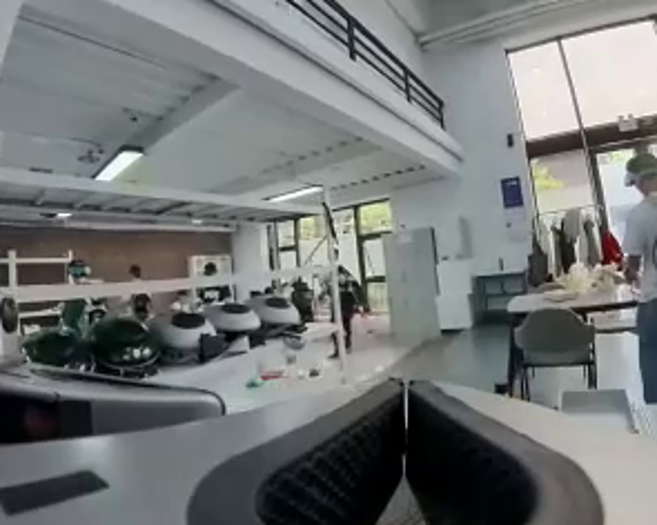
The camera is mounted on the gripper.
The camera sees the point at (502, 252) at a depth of 181.2 inches.
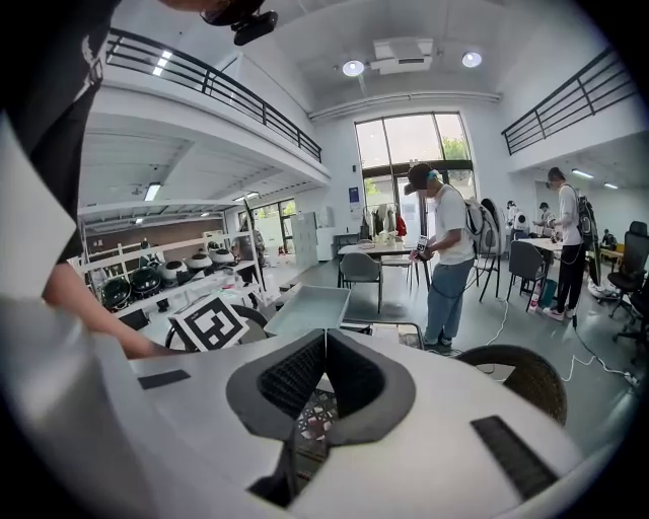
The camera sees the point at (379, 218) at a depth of 167.0 inches.
